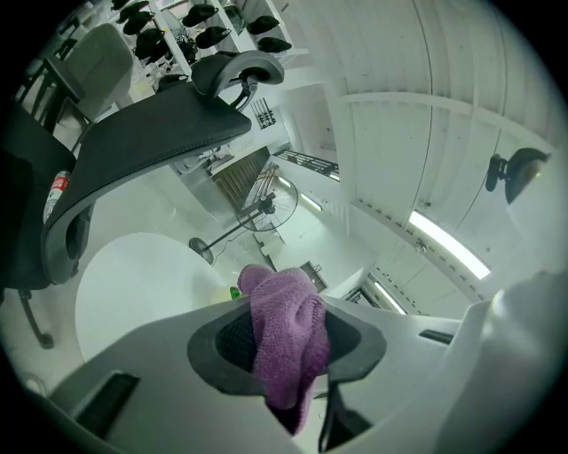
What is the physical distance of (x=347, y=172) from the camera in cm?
228.2

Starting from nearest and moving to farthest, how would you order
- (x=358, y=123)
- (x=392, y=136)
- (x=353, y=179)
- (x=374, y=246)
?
(x=392, y=136), (x=358, y=123), (x=353, y=179), (x=374, y=246)

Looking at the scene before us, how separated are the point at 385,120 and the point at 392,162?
599 millimetres

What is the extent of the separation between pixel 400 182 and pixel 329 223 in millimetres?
2545

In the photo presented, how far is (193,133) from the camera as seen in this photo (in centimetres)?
13.0

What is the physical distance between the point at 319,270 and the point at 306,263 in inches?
15.29

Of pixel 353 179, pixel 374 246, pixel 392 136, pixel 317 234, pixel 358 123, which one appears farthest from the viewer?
pixel 317 234

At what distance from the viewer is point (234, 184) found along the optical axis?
144.92 inches

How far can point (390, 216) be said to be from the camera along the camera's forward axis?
2079 mm

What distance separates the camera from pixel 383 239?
254.2 cm

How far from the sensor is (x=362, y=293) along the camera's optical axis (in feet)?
14.643

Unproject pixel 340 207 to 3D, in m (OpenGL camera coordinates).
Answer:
(1.513, 0.576, -3.569)

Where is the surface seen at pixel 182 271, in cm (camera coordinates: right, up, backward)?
(-28.8, -12.1, -31.1)

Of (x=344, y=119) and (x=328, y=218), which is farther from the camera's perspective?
(x=328, y=218)

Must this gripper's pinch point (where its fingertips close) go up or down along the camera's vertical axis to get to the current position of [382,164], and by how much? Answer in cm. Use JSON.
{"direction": "up", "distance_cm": 104.2}

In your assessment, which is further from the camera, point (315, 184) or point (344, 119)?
point (315, 184)

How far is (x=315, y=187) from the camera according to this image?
13.853 feet

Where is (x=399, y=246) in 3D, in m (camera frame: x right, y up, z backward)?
(2.245, -0.364, -2.178)

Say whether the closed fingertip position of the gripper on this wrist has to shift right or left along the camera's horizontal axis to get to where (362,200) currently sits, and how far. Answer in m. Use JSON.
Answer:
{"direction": "right", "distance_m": 1.613}

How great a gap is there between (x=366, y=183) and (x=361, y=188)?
210 millimetres

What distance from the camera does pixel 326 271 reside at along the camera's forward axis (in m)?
3.166

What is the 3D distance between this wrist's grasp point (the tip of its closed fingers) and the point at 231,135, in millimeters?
195

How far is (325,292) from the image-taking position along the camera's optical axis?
2880 mm

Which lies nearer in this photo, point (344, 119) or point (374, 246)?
point (344, 119)

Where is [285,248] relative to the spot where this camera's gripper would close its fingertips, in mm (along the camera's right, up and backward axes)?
(-27, -543, -3813)

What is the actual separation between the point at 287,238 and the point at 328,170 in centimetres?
278.1

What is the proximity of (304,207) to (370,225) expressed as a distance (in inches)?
96.72
